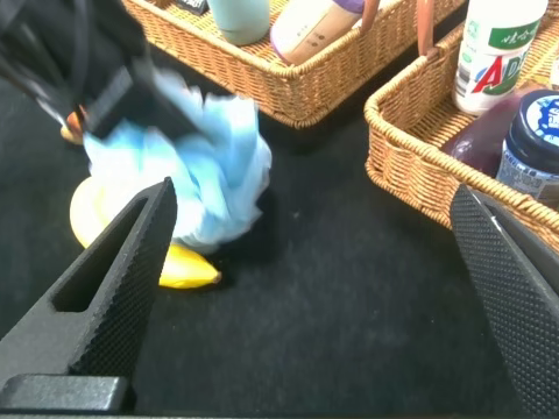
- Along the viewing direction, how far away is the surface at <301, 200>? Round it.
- Roughly 0.34 m.
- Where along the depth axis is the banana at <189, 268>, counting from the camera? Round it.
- Roughly 0.29 m.
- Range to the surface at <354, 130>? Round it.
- Roughly 0.37 m.
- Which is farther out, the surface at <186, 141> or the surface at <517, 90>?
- The surface at <517, 90>.
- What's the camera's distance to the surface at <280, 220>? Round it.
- Roughly 0.33 m.
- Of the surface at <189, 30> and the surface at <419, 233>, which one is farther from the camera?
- The surface at <189, 30>.
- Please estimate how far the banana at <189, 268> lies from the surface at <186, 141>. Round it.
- Roughly 0.10 m.
